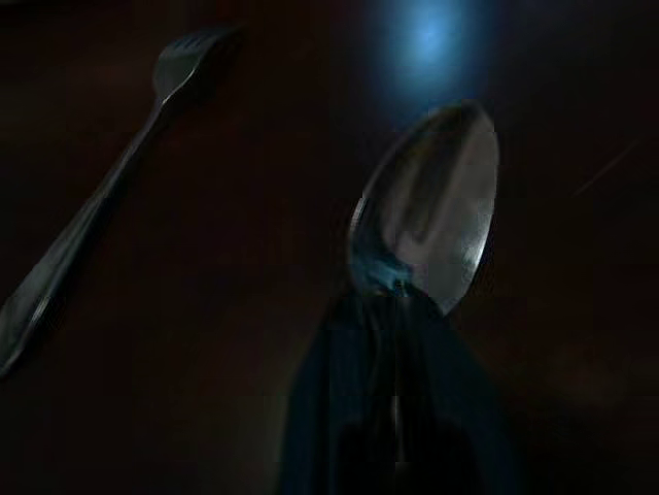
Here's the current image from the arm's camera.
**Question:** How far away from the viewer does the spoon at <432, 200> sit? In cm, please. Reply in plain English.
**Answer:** It's roughly 11.8cm from the lens.

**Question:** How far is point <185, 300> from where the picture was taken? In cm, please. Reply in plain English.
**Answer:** Maybe 13.8cm.

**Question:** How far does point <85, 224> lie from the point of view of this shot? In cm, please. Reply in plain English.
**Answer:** Estimated at 14.0cm.

